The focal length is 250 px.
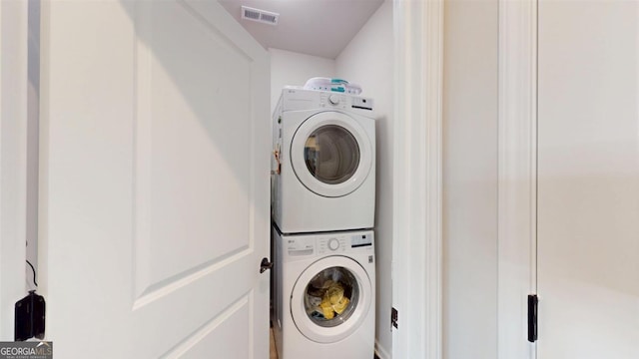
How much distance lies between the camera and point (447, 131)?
0.66 metres

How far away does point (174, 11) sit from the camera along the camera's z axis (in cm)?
73

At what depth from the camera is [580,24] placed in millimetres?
422

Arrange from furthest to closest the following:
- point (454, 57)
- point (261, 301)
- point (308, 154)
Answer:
point (308, 154), point (261, 301), point (454, 57)

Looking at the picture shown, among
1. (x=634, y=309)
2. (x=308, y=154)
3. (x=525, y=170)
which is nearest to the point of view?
(x=634, y=309)

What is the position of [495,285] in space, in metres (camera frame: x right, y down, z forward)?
(0.38, 0.23, 0.55)

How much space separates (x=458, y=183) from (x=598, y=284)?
0.29 meters

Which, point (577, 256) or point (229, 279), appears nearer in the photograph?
point (577, 256)

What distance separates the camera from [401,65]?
0.71 meters

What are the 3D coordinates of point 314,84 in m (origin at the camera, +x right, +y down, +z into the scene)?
(-0.04, -0.66, 1.76)

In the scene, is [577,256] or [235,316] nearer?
[577,256]

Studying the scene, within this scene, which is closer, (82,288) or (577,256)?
(577,256)

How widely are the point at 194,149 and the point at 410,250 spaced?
0.71 meters

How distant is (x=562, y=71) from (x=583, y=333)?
447 millimetres

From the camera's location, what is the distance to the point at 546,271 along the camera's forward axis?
47 cm

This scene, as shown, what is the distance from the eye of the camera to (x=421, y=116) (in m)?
0.66

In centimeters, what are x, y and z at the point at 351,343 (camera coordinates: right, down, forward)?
(21, 104, 160)

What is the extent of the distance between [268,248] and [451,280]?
0.83 metres

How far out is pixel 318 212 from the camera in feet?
5.19

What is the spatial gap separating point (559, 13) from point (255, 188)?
3.40 feet

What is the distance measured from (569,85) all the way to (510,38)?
0.15 m

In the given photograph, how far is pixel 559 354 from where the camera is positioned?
454 millimetres

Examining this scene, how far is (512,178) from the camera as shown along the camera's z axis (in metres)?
0.51
